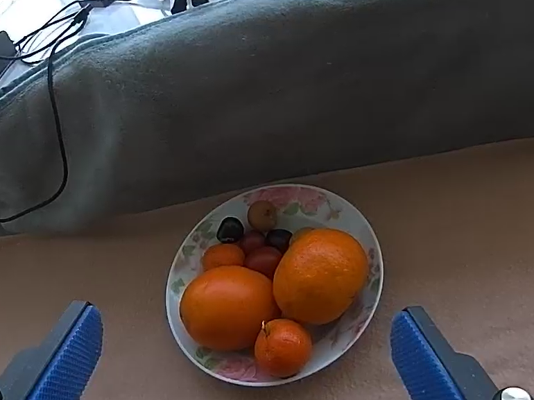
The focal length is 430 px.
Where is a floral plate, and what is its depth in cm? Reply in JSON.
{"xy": [369, 306], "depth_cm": 28.1}
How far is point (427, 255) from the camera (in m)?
0.313
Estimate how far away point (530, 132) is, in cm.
31.8
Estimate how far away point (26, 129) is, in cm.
35.2
